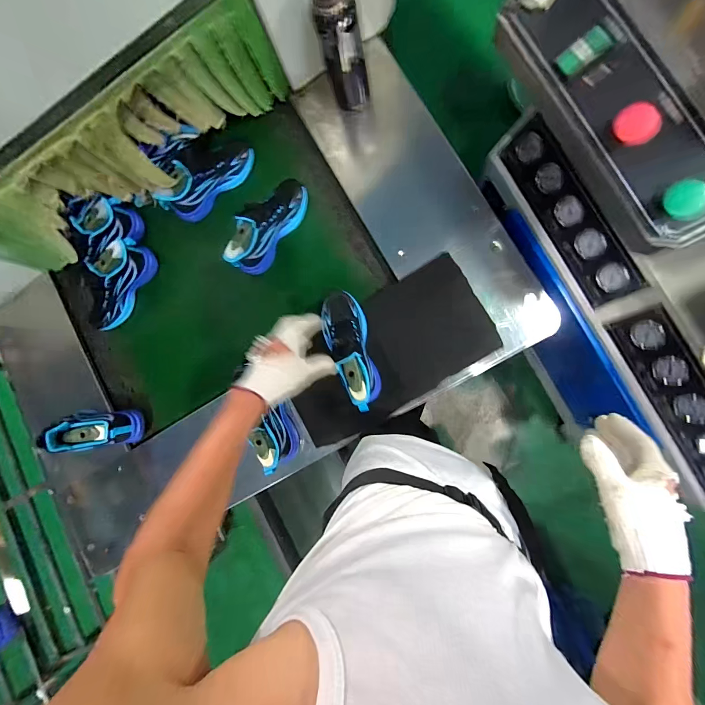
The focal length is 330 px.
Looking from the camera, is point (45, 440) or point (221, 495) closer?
point (221, 495)

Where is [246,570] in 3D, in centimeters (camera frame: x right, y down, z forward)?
(-44.1, 90.5, 136.2)

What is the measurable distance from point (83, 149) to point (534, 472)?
1.620 metres

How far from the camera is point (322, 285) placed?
2.734ft

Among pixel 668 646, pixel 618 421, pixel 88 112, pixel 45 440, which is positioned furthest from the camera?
pixel 45 440

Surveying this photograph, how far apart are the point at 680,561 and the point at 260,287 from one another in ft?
2.609

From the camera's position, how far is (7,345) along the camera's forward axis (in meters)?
0.926

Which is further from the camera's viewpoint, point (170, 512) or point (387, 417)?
point (387, 417)

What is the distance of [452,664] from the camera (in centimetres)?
19.2

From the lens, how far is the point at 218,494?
1.274 feet

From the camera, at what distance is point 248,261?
726mm

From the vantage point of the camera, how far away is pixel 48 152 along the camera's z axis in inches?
25.21

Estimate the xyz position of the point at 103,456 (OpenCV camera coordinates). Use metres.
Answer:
(-0.587, 0.245, 0.774)

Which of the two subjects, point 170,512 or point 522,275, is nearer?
point 170,512

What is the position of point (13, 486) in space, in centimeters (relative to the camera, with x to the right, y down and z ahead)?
(-105.2, 41.6, 101.8)

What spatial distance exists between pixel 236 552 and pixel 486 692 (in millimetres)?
1452

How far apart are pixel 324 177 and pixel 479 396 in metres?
1.001

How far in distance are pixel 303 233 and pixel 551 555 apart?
138.2 centimetres

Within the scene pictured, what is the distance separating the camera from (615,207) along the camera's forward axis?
45.8 centimetres

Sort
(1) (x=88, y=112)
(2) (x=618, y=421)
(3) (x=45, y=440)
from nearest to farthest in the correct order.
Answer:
(2) (x=618, y=421)
(1) (x=88, y=112)
(3) (x=45, y=440)

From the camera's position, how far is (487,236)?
68.4cm

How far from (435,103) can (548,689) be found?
1.985m

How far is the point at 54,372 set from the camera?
1.029 metres
